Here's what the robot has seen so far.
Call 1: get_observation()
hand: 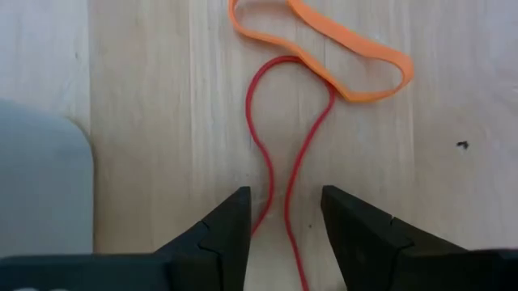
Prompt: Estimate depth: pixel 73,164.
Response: It's about 3.6 inches away.

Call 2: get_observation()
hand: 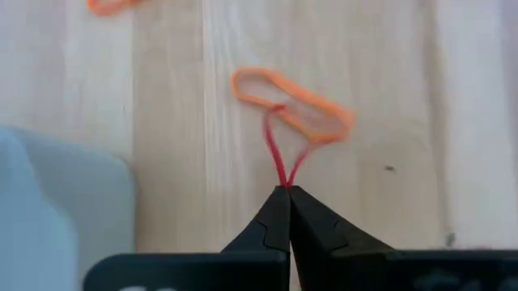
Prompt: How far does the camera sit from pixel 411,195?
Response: Around 6.1 inches.

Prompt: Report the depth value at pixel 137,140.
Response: I'd say 6.5 inches.

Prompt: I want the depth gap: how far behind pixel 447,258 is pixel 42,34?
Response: Depth difference is 5.5 inches.

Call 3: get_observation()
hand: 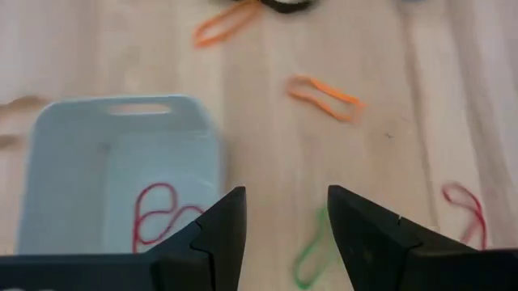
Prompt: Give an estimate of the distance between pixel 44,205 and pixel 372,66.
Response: Somewhere around 12.0 inches.

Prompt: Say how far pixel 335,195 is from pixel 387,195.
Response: Somewhere around 6.6 inches.

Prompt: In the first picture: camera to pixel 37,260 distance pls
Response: I'd say 1.4 inches.

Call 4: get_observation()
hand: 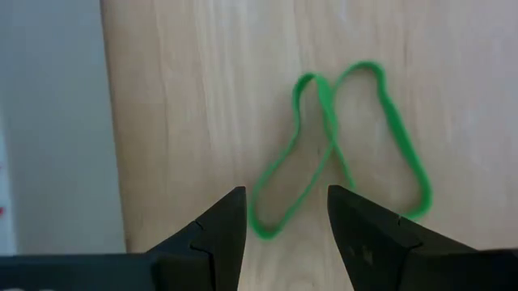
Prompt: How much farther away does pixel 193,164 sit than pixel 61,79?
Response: Something like 1.1 inches.

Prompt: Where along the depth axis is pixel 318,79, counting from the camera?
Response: Pixel 318,79 sits about 4.6 inches away.

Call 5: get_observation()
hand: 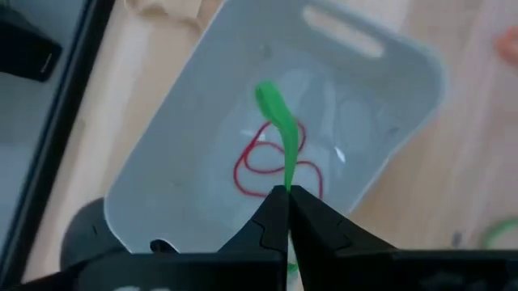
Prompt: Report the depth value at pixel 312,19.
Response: Somewhere near 7.0 inches.

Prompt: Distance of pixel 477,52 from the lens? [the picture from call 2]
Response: Depth: 6.4 inches.

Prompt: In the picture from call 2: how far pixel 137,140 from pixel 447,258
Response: roughly 6.6 inches

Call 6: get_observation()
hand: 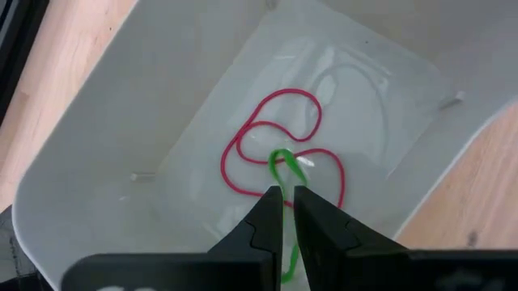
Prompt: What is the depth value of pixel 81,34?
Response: The camera is 8.4 inches from pixel 81,34.

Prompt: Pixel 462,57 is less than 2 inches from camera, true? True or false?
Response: False.

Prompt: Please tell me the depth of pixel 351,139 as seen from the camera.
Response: Roughly 6.2 inches from the viewpoint.

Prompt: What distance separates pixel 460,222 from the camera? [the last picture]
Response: I'd say 5.5 inches.

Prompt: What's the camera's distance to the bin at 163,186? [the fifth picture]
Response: Depth: 8.6 inches.

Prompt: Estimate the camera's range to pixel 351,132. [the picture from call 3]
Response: It's about 9.8 inches away.

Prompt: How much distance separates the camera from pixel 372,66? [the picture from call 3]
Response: It's about 10.2 inches away.

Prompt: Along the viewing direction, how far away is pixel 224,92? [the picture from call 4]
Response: About 4.8 inches.

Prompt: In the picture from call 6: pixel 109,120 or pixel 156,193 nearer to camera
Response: That's pixel 109,120.

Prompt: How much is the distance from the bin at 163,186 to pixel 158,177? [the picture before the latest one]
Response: I get 0.5 inches.

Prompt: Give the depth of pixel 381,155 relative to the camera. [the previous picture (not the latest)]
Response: 8.0 inches or so.

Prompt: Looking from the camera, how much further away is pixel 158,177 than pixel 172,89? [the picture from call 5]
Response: 1.4 inches.

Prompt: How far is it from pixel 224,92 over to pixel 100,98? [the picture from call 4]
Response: Around 2.2 inches, point to point.

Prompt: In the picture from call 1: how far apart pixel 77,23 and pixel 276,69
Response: Approximately 3.1 inches.

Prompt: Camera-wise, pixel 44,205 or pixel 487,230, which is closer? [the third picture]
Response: Pixel 44,205 is closest.

